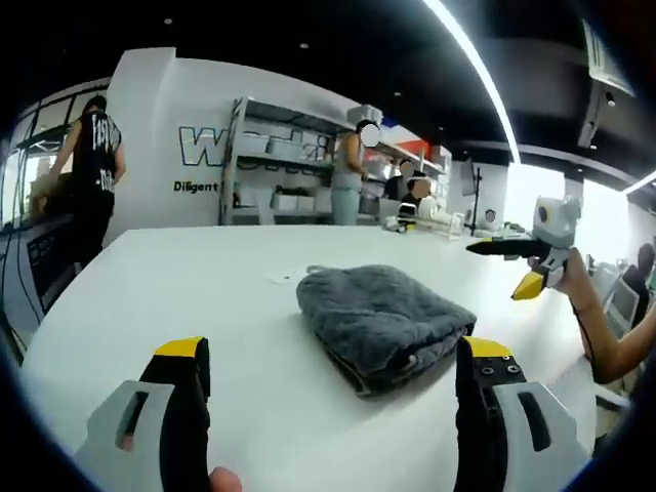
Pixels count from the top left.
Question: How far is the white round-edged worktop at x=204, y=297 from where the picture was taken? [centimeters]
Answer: It's about 28.9 centimeters away.

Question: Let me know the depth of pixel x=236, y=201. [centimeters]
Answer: Pixel x=236, y=201 sits about 215.9 centimeters away.

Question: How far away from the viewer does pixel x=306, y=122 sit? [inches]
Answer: The camera is 94.5 inches from pixel x=306, y=122.

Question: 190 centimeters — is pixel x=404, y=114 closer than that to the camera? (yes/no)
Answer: no

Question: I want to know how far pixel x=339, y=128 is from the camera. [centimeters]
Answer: Somewhere near 256.8 centimeters.

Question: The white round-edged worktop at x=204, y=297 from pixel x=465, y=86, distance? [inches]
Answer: 140.6 inches or so.

